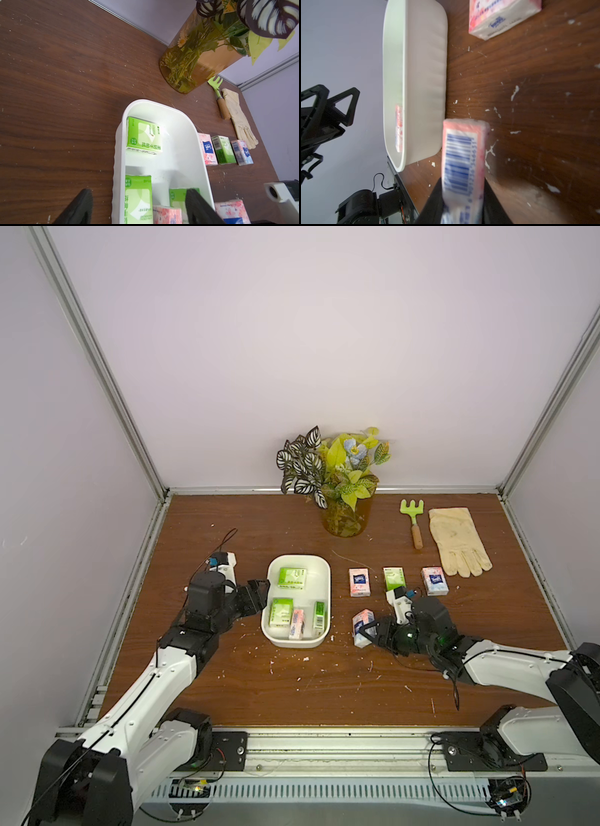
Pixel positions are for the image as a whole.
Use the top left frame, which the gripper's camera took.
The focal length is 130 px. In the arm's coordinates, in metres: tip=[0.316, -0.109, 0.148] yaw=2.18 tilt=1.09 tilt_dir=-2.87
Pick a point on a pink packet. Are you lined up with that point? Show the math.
Pink packet: at (230, 211)
Where the gripper would land if lowered straight down: (95, 195)
Error right in the picture ≈ 0.247 m
Error up in the picture ≈ -0.026 m
Picture right, in the arm's axes = (cos(yaw), sin(yaw)) = (cos(2.18), sin(2.18)) = (-0.572, 0.820)
Picture up, in the arm's axes = (-sin(yaw), cos(yaw)) = (-0.820, -0.572)
Move = error right · picture right + error up · picture up = 0.247 · (-0.572, 0.820) + (-0.026) · (-0.820, -0.572) = (-0.120, 0.217) m
Goal = tip + move = (0.316, -0.109) + (-0.120, 0.217) = (0.196, 0.108) m
Distance to move = √((-0.120)² + 0.217²) = 0.248 m
Lined up (within 0.02 m)? 0.248 ≥ 0.02, so no
